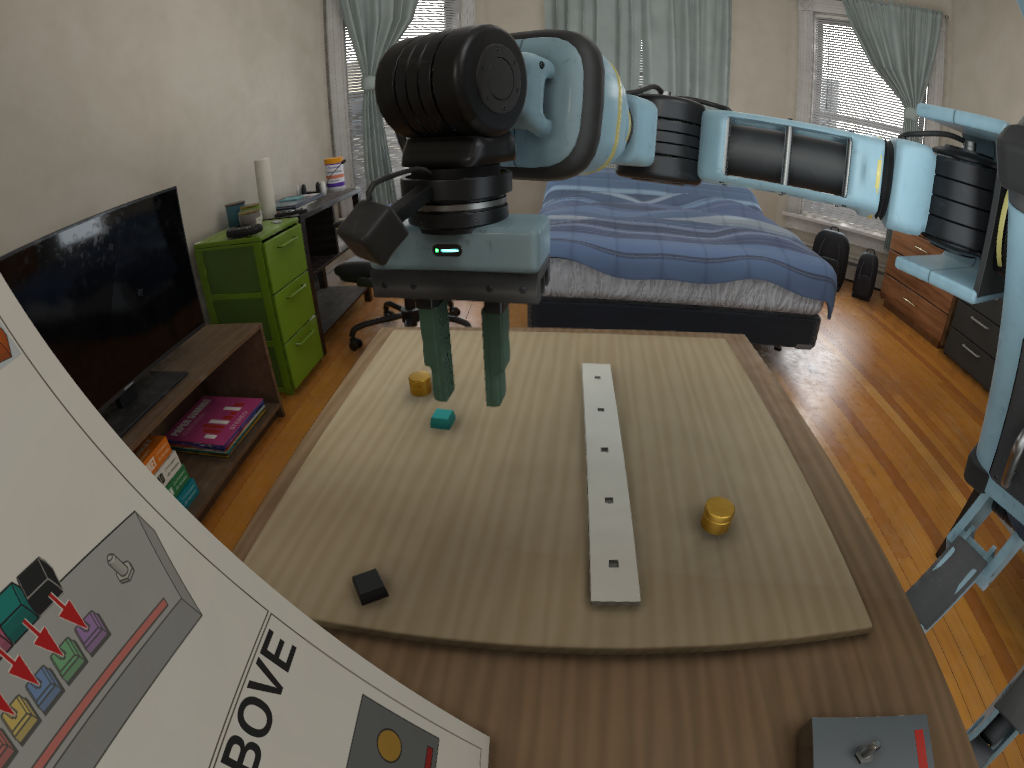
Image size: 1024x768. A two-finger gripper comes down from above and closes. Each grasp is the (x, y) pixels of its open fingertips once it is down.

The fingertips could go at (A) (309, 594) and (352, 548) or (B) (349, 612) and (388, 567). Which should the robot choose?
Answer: B

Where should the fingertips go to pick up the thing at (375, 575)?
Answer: [[340, 600], [399, 579]]

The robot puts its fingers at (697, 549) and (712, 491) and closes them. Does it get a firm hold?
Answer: Yes

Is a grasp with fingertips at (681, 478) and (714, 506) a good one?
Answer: No

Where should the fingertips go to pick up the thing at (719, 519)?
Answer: [[687, 513], [744, 530]]

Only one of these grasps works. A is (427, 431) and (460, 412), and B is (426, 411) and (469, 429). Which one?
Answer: B

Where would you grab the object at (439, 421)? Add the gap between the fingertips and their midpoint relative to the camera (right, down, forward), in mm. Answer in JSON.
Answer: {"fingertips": [[435, 443], [444, 403]], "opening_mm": 64, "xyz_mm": [-64, 34, 452]}

